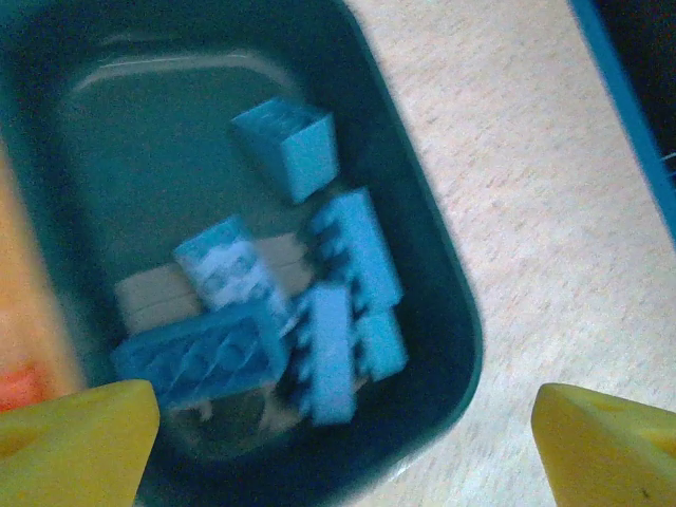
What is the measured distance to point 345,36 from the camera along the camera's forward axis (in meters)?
0.213

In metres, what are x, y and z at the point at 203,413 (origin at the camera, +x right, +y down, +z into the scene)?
(-0.065, 0.078, 0.198)

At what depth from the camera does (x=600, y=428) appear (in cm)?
7.0

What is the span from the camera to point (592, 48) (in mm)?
449

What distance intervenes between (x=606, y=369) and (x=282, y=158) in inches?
11.85

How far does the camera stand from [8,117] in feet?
0.464

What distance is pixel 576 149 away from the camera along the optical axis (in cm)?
37.4

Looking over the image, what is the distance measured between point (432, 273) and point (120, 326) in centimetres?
15.3

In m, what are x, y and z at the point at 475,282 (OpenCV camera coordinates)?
(0.097, 0.021, 0.289)

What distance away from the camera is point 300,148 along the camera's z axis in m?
0.215

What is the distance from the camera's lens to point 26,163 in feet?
0.468

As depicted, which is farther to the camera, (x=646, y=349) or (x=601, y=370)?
(x=646, y=349)

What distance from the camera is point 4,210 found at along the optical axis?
0.429 feet

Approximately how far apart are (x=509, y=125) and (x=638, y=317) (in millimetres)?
202

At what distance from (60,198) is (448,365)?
195 millimetres

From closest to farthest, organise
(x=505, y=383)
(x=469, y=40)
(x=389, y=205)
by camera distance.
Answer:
(x=389, y=205), (x=505, y=383), (x=469, y=40)

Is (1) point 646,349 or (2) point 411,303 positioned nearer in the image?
(2) point 411,303
